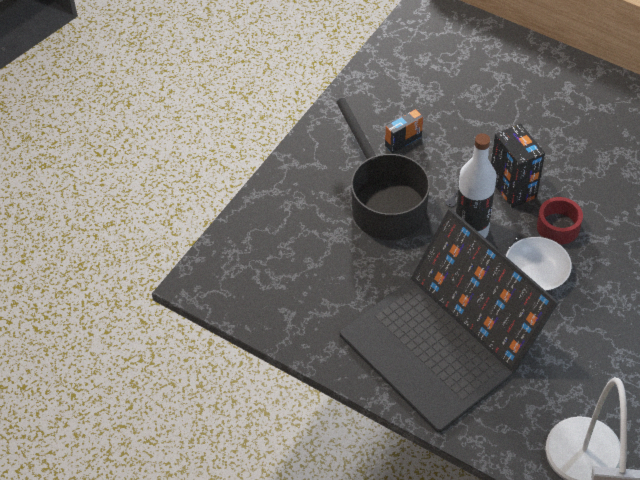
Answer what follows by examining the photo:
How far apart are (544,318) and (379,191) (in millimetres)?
545

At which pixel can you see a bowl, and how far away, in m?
(541, 261), 2.859 m

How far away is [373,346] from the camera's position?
272.8cm

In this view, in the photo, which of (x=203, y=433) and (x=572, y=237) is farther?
(x=203, y=433)

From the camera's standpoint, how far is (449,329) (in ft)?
9.022

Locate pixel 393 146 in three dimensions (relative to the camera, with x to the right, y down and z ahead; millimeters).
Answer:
(168, -214, 3033)

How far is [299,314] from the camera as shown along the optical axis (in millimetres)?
2792

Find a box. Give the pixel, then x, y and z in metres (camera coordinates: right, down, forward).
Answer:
[517, 165], at (0.422, -0.159, 2.838)

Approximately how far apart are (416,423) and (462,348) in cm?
19.4

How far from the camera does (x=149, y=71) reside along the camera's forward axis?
14.652ft

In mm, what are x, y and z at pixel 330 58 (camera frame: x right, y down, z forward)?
(36, -614, 4488)

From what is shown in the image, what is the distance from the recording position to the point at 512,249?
9.358ft

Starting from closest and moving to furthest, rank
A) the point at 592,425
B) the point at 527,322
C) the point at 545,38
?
1. the point at 592,425
2. the point at 527,322
3. the point at 545,38

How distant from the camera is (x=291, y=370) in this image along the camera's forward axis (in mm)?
2717

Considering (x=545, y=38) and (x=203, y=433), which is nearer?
(x=545, y=38)

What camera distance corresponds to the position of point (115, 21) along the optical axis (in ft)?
15.129

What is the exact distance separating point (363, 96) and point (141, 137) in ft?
4.336

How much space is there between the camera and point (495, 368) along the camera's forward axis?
2.691m

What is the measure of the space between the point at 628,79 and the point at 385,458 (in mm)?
1200
